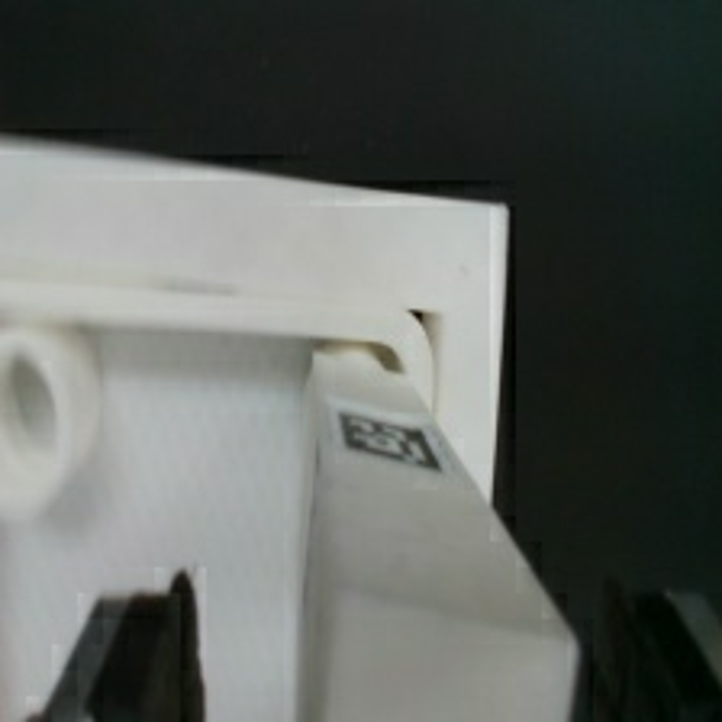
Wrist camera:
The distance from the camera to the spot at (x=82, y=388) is 16.2cm.
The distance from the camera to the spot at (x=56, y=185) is 14.5cm.
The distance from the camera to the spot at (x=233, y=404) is 18.3cm.
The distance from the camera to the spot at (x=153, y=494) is 18.2cm.
